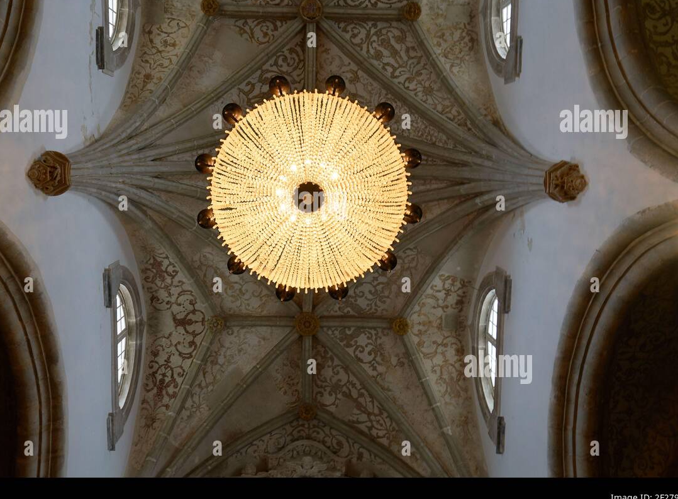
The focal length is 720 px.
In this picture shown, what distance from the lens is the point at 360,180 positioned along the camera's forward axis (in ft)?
20.0

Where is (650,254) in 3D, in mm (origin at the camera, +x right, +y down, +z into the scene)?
(3147, 46, 7428)

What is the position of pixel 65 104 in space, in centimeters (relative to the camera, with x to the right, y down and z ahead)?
(-322, -171, 834)

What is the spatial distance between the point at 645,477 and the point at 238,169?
614 centimetres

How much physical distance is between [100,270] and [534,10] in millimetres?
6514

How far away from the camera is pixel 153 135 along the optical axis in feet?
33.5

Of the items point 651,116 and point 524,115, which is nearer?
point 651,116

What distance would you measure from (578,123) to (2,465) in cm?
780

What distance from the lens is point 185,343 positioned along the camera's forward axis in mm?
11462

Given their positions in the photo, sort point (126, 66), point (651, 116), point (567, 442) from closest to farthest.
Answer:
1. point (651, 116)
2. point (567, 442)
3. point (126, 66)

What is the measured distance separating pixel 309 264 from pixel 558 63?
420 cm

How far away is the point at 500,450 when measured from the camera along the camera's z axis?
10.3 m

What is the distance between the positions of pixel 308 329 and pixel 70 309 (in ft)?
13.3

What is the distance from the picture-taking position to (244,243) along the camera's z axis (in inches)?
248

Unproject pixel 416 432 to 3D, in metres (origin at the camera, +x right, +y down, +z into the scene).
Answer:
(1.20, 2.87, 11.42)

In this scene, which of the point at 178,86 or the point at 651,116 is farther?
the point at 178,86

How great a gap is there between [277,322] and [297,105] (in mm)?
6133

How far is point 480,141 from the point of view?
1035cm

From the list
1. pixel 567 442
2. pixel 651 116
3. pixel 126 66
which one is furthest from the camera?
pixel 126 66

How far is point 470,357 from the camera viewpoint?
11.3 metres

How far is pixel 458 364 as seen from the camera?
37.9 ft

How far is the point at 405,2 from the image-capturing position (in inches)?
418

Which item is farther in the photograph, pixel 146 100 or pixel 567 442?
pixel 146 100
